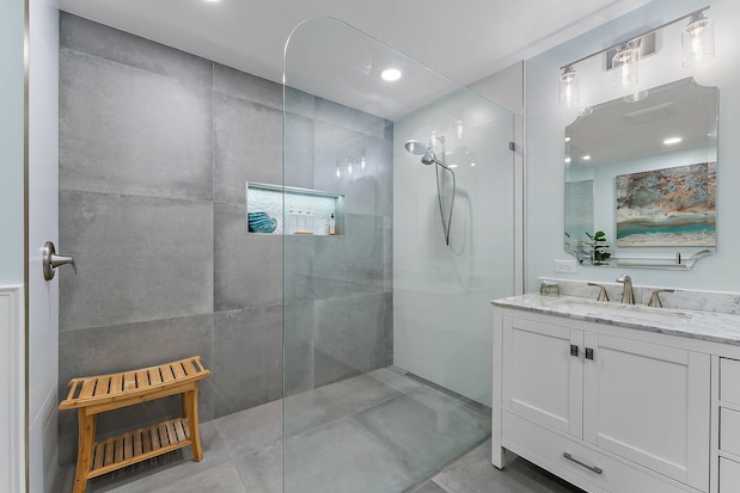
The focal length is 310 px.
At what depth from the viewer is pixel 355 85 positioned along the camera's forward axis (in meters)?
1.53

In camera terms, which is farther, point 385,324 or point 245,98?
point 245,98

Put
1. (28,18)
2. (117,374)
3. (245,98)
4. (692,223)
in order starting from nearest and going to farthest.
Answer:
(28,18), (692,223), (117,374), (245,98)

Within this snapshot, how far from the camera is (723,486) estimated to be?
1066mm

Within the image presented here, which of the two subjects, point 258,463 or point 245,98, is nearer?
point 258,463

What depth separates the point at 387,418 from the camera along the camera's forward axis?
170cm

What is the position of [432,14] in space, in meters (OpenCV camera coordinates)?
(0.34, -1.27, 1.72)

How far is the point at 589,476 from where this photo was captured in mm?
1374

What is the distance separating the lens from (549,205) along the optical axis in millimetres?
2061

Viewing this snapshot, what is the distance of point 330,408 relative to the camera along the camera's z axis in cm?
148

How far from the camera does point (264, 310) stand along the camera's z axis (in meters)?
2.41

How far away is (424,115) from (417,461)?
1.92 meters

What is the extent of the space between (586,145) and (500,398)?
5.16ft

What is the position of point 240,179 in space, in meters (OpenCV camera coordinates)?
(-0.94, -0.49, 2.30)

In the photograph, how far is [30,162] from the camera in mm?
1220

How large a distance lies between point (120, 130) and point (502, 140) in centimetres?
243

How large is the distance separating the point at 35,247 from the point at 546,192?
2.70 meters

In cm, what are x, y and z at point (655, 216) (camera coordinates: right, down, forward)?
(151, -16, 163)

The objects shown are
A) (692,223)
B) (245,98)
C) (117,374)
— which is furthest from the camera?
(245,98)

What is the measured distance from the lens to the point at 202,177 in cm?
215

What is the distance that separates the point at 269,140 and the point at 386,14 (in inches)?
47.1

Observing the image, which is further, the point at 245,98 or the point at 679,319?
the point at 245,98

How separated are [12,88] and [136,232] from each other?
0.94m
